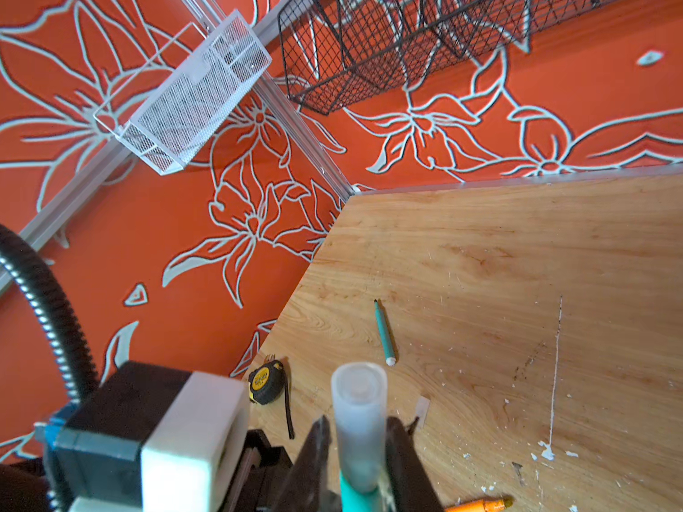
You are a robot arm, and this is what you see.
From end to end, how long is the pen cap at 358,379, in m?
~0.036 m
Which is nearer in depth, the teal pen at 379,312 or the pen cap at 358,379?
The pen cap
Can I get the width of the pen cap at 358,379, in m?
~0.014 m
